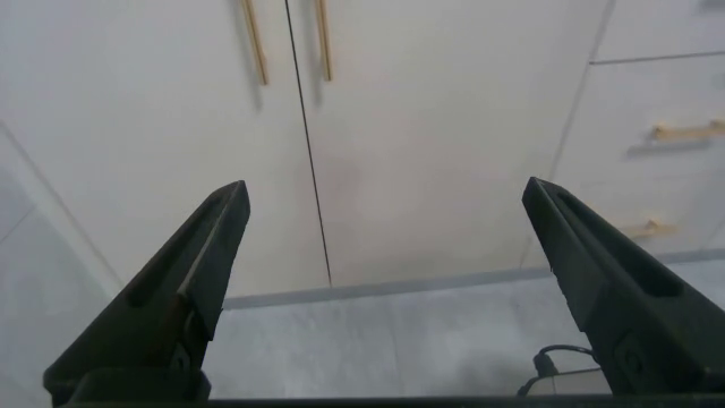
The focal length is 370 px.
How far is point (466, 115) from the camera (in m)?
0.56
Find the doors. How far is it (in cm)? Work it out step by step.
Position in the image: (441, 135)
Opposite edges: (315, 142), (557, 142)
Size in the image = 557 - 315 = 242 px
Real size ≈ 40.2 cm
Depth = focal length * real size / size in the image = 370 * 40.2 / 242 = 61.5 cm
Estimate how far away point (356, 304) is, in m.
0.89
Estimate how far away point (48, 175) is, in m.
0.54
